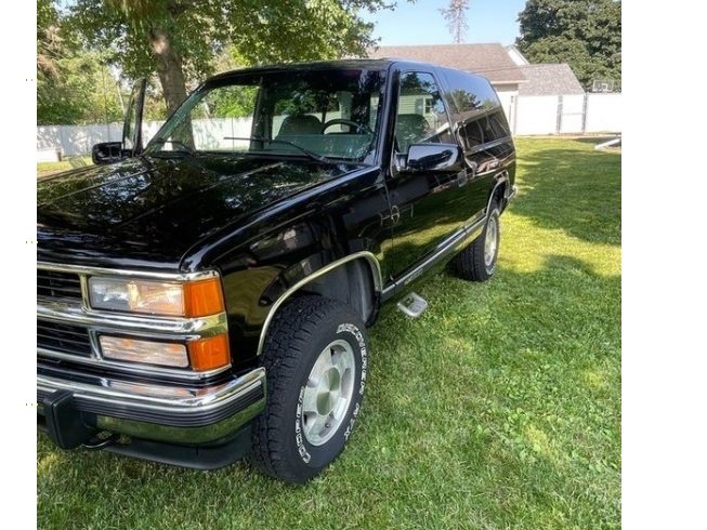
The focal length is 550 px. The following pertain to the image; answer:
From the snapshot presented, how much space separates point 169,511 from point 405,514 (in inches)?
38.9

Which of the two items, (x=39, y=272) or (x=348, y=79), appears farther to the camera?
(x=348, y=79)

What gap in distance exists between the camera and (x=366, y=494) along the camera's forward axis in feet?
7.89

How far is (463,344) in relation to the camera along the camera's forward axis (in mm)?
3825

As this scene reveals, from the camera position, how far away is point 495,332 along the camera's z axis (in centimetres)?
401

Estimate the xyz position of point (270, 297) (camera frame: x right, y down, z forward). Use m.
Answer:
(-0.33, 0.13, 2.13)

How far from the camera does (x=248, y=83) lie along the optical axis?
3.55m

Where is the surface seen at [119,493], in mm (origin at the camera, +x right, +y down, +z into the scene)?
(-1026, 1004, 2381)

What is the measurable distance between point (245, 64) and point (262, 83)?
293 inches

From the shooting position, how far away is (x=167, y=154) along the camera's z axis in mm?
3254

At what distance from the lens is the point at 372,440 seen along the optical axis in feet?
9.09

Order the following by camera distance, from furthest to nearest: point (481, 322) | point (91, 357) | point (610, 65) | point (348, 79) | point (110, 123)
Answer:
point (610, 65) > point (110, 123) > point (481, 322) > point (348, 79) > point (91, 357)

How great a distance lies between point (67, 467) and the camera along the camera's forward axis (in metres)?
2.55

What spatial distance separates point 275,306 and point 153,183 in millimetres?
968

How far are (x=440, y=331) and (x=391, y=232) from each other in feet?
4.27

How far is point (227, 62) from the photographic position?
1070cm

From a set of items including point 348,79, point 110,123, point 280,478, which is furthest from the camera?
point 110,123

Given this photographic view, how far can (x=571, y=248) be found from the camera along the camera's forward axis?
629 cm

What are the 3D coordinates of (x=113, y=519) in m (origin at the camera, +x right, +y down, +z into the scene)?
(-0.99, 1.05, 2.25)

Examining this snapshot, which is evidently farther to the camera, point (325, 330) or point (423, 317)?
point (423, 317)

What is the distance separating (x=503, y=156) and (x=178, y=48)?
569cm

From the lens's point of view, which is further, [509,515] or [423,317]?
[423,317]

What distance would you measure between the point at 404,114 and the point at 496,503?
220 centimetres
